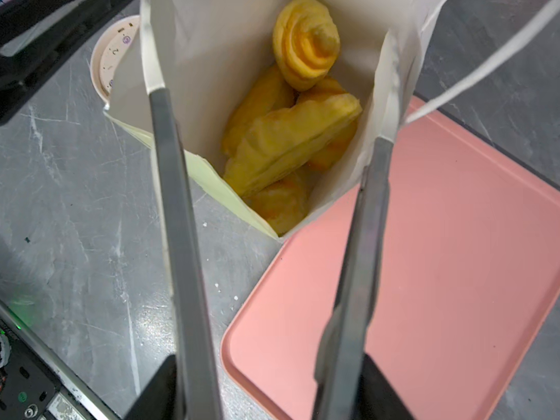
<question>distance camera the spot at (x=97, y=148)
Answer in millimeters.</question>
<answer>449 millimeters</answer>
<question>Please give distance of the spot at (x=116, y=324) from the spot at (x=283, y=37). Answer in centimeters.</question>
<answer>36.4 centimeters</answer>
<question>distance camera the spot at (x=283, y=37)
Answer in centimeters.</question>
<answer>28.2 centimeters</answer>
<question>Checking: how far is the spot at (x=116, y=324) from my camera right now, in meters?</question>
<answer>0.429 meters</answer>
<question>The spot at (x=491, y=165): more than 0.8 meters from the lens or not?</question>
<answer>Nope</answer>
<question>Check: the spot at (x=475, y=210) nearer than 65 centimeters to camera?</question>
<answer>Yep</answer>
